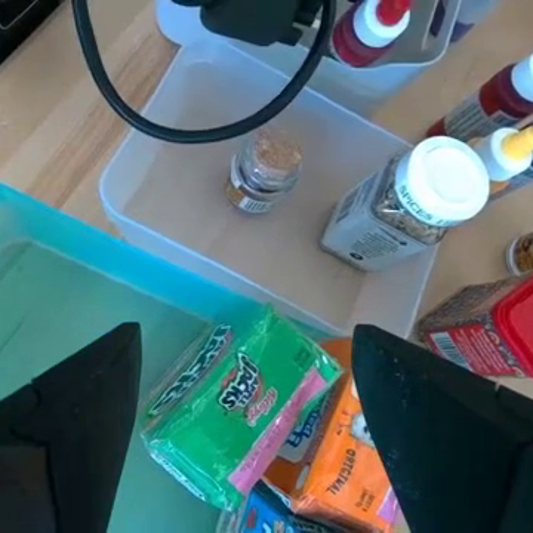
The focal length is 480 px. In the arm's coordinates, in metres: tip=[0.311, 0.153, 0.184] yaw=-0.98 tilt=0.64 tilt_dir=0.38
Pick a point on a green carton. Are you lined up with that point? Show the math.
Green carton: pixel (231, 400)
Spot straight below the gripper: (193, 368)
Error right in the picture ≈ 0.010 m
Error up in the picture ≈ -0.013 m
Picture right, in the arm's axes = (cos(yaw), sin(yaw)) = (cos(-0.98), sin(-0.98)) = (0.557, -0.830)
Picture up, in the arm's axes = (-sin(yaw), cos(yaw)) = (0.830, 0.557)
Move = error right × picture right + error up × picture up = 0.010 × (0.557, -0.830) + (-0.013) × (0.830, 0.557) = (-0.005, -0.016) m
Goal = tip + move = (0.311, 0.153) + (-0.005, -0.016) = (0.306, 0.137) m
Length of the move = √((-0.005)² + (-0.016)²) = 0.017 m
Lined up (within 0.02 m)? 0.017 < 0.02, so yes
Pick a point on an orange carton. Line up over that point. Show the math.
Orange carton: pixel (329, 459)
Spot straight below the gripper: (193, 368)
Error right in the picture ≈ 0.047 m
Error up in the picture ≈ -0.034 m
Picture right, in the arm's axes = (cos(yaw), sin(yaw)) = (cos(-0.98), sin(-0.98)) = (0.557, -0.830)
Picture up, in the arm's axes = (-sin(yaw), cos(yaw)) = (0.830, 0.557)
Move = error right × picture right + error up × picture up = 0.047 × (0.557, -0.830) + (-0.034) × (0.830, 0.557) = (-0.002, -0.058) m
Goal = tip + move = (0.311, 0.153) + (-0.002, -0.058) = (0.309, 0.095) m
Length of the move = √((-0.002)² + (-0.058)²) = 0.058 m
Lined up before moving (within 0.02 m)? 0.058 ≥ 0.02, so no
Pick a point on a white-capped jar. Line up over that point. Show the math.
White-capped jar: pixel (409, 200)
Spot straight below the gripper: (193, 368)
Error right in the picture ≈ 0.106 m
Error up in the picture ≈ 0.083 m
Picture right, in the arm's axes = (cos(yaw), sin(yaw)) = (cos(-0.98), sin(-0.98)) = (0.557, -0.830)
Picture up, in the arm's axes = (-sin(yaw), cos(yaw)) = (0.830, 0.557)
Move = error right × picture right + error up × picture up = 0.106 × (0.557, -0.830) + 0.083 × (0.830, 0.557) = (0.128, -0.042) m
Goal = tip + move = (0.311, 0.153) + (0.128, -0.042) = (0.439, 0.111) m
Length of the move = √(0.128² + (-0.042)²) = 0.135 m
Lined up before moving (within 0.02 m)? 0.135 ≥ 0.02, so no
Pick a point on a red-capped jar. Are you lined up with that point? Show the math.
Red-capped jar: pixel (513, 320)
Spot straight below the gripper: (193, 368)
Error right in the picture ≈ 0.175 m
Error up in the picture ≈ 0.029 m
Picture right, in the arm's axes = (cos(yaw), sin(yaw)) = (cos(-0.98), sin(-0.98)) = (0.557, -0.830)
Picture up, in the arm's axes = (-sin(yaw), cos(yaw)) = (0.830, 0.557)
Move = error right × picture right + error up × picture up = 0.175 × (0.557, -0.830) + 0.029 × (0.830, 0.557) = (0.122, -0.129) m
Goal = tip + move = (0.311, 0.153) + (0.122, -0.129) = (0.433, 0.024) m
Length of the move = √(0.122² + (-0.129)²) = 0.178 m
Lined up (within 0.02 m)? 0.178 ≥ 0.02, so no
